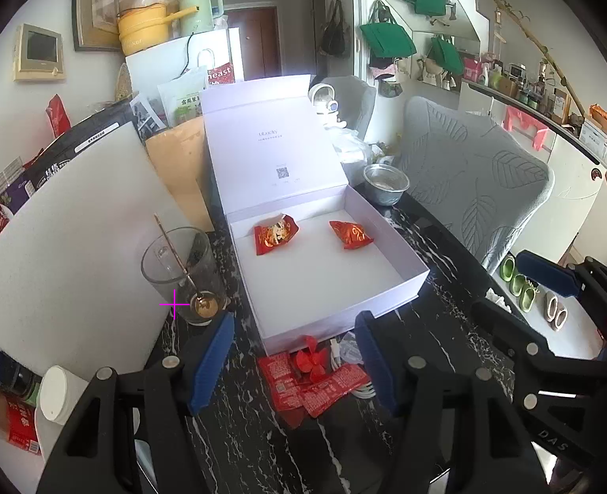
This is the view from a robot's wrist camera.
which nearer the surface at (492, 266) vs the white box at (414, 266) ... The white box at (414, 266).
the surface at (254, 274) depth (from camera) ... 0.35 m.
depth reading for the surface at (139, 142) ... 0.28 m.
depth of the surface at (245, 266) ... 0.36 m.
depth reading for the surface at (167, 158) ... 0.31 m.
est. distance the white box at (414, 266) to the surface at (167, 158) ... 0.39 m.
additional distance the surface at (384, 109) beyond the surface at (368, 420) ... 1.73 m.
